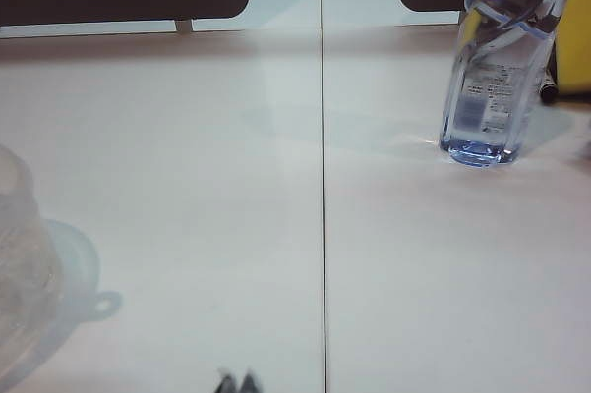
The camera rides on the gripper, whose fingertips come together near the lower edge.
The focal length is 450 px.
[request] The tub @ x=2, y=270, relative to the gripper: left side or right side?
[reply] Left, judging by the image.
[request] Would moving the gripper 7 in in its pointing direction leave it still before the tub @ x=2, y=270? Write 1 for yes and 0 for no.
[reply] 0
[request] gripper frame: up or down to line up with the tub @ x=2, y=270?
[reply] Shift down.
